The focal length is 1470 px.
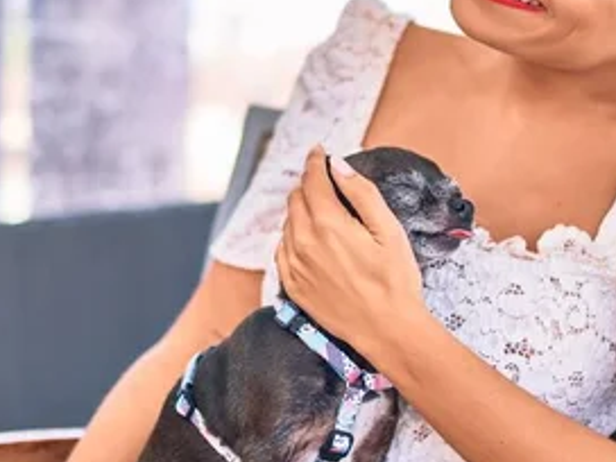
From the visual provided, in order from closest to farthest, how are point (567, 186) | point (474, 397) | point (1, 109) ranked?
point (474, 397) < point (567, 186) < point (1, 109)

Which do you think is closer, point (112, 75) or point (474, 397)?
point (474, 397)

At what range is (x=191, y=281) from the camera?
3.27 meters

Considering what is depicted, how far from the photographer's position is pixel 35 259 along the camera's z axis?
2941 mm

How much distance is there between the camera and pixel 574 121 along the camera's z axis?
1.52 metres

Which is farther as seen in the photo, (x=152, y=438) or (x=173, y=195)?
(x=173, y=195)

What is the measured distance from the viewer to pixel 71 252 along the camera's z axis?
3.02 meters

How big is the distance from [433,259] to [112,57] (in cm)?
192

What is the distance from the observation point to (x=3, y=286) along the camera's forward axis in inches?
113

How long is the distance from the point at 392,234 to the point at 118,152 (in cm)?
199

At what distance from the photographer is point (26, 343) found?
2926 mm

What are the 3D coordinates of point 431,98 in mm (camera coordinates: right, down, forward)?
(135, -145, 1604)

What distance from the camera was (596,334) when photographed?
1391mm

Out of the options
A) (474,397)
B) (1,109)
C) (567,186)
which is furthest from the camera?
(1,109)

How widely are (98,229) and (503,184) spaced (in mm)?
1700

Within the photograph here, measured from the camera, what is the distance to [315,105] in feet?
5.50

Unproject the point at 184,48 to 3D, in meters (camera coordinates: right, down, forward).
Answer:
(-0.28, -0.41, 3.31)

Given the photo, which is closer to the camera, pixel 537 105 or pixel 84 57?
pixel 537 105

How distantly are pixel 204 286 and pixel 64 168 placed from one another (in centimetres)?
149

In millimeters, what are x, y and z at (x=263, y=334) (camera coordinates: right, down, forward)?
(-39, 91, 1308)

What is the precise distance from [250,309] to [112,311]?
61.6 inches

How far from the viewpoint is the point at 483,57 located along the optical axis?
5.33ft

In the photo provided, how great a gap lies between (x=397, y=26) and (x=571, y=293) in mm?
454
